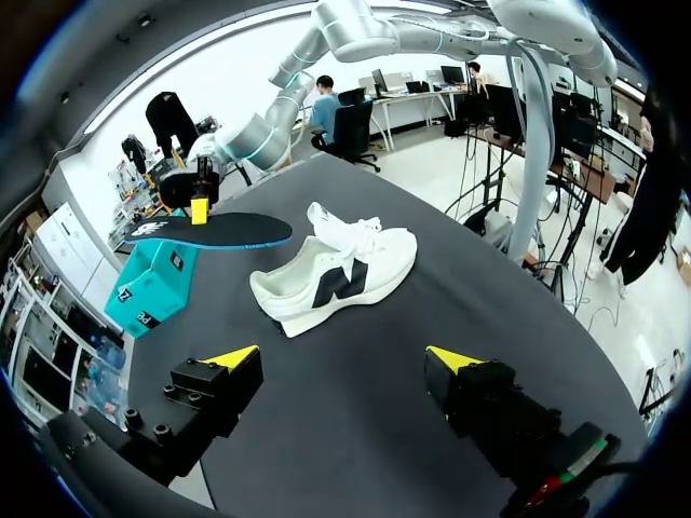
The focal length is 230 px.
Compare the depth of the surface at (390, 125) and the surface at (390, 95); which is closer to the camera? the surface at (390, 95)
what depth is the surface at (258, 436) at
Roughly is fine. 26 cm
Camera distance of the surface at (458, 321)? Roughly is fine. 31 cm
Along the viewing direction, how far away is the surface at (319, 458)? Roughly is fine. 22 cm
